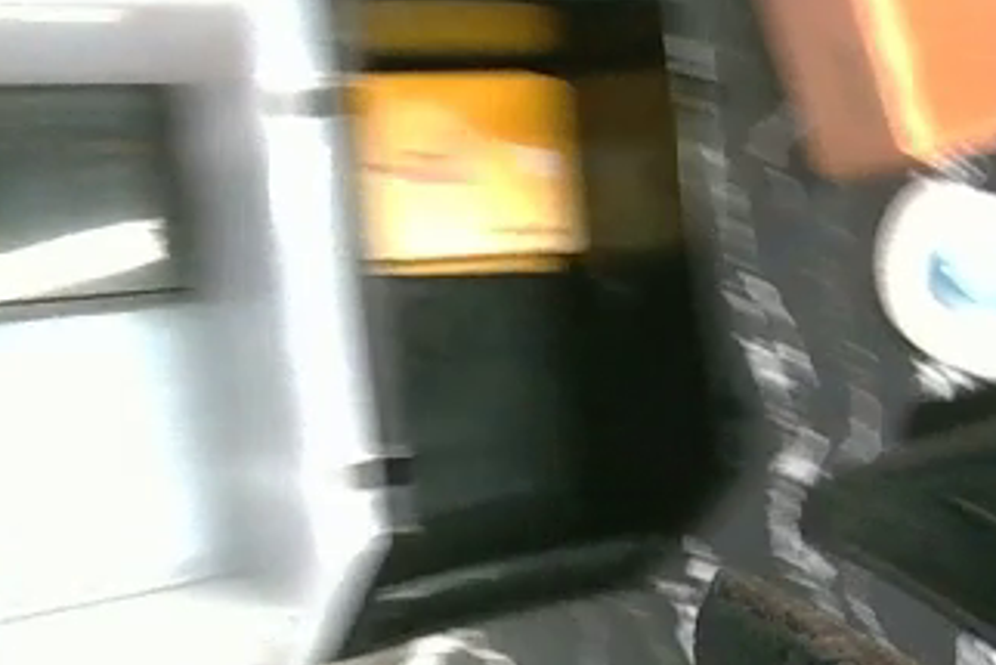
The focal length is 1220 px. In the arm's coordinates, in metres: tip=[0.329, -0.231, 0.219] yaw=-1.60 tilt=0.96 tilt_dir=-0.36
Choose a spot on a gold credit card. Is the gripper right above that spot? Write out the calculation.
Gold credit card: at (468, 150)
Where the gripper would land: (27, 509)
Error right in the picture ≈ 0.127 m
Error up in the picture ≈ 0.109 m
Picture right, in the arm's axes = (cos(yaw), sin(yaw)) = (cos(-1.60), sin(-1.60)) = (-0.029, -1.000)
Picture up, in the arm's axes = (-sin(yaw), cos(yaw)) = (1.000, -0.029)
Move = error right × picture right + error up × picture up = 0.127 × (-0.029, -1.000) + 0.109 × (1.000, -0.029) = (0.105, -0.130) m
New position = tip + move = (0.329, -0.231) + (0.105, -0.130) = (0.434, -0.361) m
Length of the move = √(0.105² + (-0.130)²) = 0.167 m
Lined up (within 0.02 m)? 0.167 ≥ 0.02, so no
